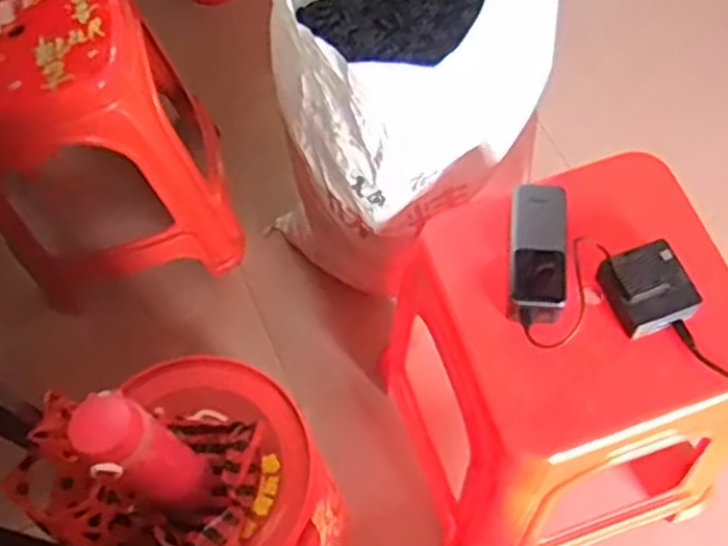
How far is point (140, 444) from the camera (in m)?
0.70
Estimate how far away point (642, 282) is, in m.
0.73
